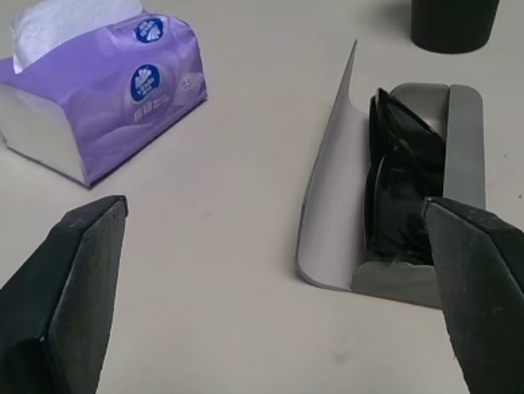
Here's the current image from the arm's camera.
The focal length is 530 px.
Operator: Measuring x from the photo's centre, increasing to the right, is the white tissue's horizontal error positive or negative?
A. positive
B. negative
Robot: B.
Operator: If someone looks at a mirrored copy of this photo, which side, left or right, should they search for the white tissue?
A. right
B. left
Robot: A.
